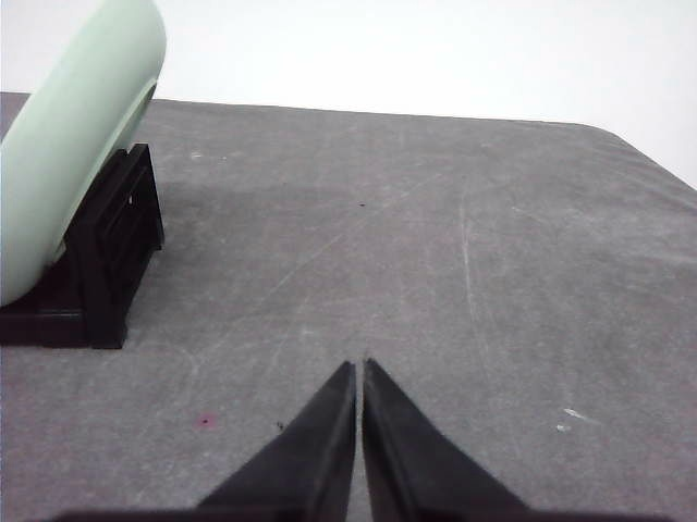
- What's the depth to the spot at pixel (x=94, y=474)?
1. 2045 mm 2. 971 mm 3. 461 mm 4. 219 mm
- 4. 219 mm
- How much is the distance from the spot at pixel (x=94, y=474) to the spot at pixel (x=433, y=100)?
1. 619 mm 2. 367 mm 3. 129 mm 4. 217 mm
- 1. 619 mm
- Check if the spot at pixel (x=101, y=83) is closer to camera than the spot at pixel (x=221, y=263).
1. No 2. Yes
- 2. Yes
- Where along the depth axis is the spot at pixel (x=433, y=100), counting from the camera?
1. 1492 mm 2. 699 mm 3. 3184 mm 4. 327 mm
- 2. 699 mm
- How far would I have to move to get from the spot at pixel (x=101, y=83) to the spot at pixel (x=221, y=263) in a straight line?
1. 248 mm 2. 358 mm 3. 172 mm
- 3. 172 mm
- depth of the spot at pixel (x=268, y=237)
1. 399 mm 2. 234 mm 3. 681 mm 4. 137 mm
- 1. 399 mm
